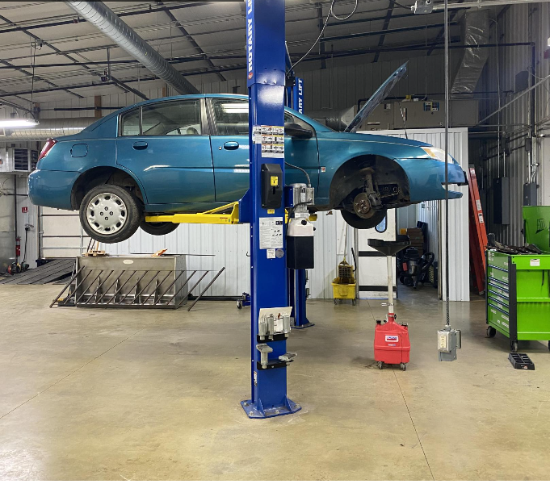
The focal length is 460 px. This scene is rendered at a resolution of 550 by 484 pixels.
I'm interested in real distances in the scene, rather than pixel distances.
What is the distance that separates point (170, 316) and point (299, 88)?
4.09m

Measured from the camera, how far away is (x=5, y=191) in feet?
45.9

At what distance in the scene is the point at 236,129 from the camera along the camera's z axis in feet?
13.6

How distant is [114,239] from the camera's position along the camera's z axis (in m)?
4.18

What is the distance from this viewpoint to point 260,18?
3.43 metres

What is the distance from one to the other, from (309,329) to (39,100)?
1093 cm

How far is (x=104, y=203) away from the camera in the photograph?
13.6ft

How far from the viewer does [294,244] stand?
3.66 meters

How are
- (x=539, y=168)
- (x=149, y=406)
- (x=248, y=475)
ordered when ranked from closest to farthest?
(x=248, y=475) → (x=149, y=406) → (x=539, y=168)

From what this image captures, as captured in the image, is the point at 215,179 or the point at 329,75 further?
the point at 329,75

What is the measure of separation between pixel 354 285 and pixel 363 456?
225 inches

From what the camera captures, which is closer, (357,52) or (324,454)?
(324,454)

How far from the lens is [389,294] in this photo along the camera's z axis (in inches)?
183

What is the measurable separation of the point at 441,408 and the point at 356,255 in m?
5.35

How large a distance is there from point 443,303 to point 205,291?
4.46 m

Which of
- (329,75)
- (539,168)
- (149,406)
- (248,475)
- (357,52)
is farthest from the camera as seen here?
(329,75)

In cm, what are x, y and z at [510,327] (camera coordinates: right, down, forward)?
(259, 94, 510)

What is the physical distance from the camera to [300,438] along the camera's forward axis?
3090 mm

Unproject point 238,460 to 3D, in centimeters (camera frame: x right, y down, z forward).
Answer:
(-22, 132, 279)

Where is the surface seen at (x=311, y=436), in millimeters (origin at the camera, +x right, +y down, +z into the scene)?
(245, 1311, 3127)

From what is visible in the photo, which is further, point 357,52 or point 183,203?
point 357,52

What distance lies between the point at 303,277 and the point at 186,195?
286 cm

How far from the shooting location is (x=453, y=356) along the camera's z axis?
2967mm
